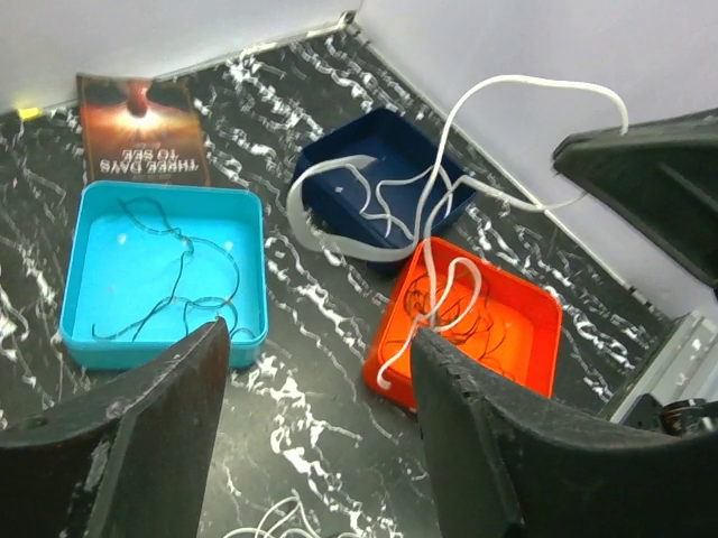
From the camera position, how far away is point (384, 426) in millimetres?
501

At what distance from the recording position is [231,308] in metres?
0.514

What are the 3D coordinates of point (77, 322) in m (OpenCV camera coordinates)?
(-0.277, 0.053, 0.456)

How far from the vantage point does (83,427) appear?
0.065 metres

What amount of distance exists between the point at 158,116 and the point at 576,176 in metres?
0.564

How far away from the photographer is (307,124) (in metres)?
0.705

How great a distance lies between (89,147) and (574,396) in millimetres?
647

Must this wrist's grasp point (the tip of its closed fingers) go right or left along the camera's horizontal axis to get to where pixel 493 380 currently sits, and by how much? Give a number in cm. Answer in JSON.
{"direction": "right", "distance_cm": 4.0}

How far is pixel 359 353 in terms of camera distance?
1.760 feet

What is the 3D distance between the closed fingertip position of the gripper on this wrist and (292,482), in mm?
350

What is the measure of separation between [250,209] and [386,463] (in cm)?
30.8

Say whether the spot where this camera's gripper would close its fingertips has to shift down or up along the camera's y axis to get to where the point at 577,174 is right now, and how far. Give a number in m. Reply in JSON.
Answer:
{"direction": "up", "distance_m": 0.058}

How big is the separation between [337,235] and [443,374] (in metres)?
0.503

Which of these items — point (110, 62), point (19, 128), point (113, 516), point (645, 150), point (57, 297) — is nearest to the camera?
point (113, 516)

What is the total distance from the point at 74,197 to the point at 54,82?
179 mm

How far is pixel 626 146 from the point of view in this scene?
0.194m

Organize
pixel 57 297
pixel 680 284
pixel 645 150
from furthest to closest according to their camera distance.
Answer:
pixel 680 284 > pixel 57 297 > pixel 645 150

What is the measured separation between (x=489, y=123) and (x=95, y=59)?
594 mm

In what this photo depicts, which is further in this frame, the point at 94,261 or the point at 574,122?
the point at 574,122

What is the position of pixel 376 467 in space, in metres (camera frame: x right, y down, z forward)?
(0.016, 0.196, 0.476)

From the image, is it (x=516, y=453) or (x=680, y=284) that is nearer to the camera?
(x=516, y=453)

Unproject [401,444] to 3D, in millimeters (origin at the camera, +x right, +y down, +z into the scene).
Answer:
(42, 179, 497)

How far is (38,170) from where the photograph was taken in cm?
53.4

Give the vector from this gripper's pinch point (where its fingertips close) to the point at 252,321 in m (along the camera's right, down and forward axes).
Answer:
(-0.101, 0.037, 0.365)

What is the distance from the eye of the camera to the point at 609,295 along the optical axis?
2.312 feet

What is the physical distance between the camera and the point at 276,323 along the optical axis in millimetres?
525

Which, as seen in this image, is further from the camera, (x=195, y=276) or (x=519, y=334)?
(x=519, y=334)
